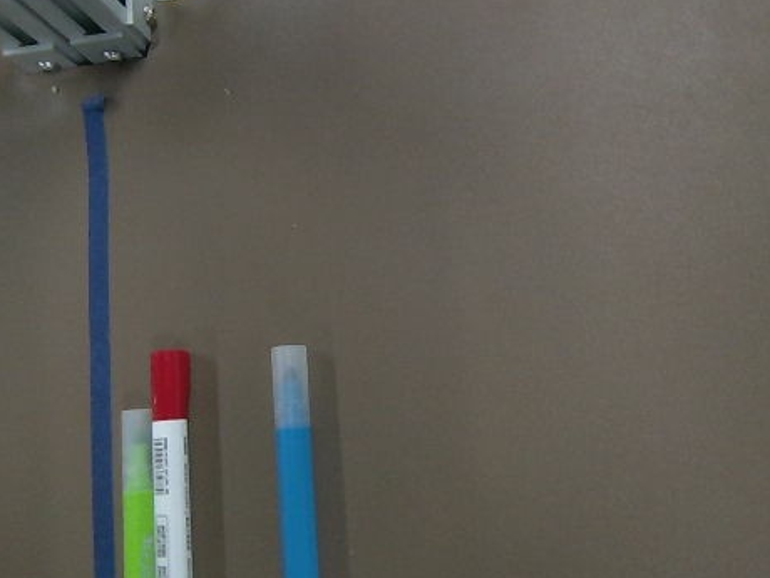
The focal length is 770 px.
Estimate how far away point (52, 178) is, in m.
0.37
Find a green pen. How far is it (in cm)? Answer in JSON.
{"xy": [139, 563], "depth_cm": 33.3}
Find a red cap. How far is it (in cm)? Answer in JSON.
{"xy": [169, 366], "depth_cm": 34.2}
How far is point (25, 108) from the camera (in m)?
0.38
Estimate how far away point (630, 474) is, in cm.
31.7
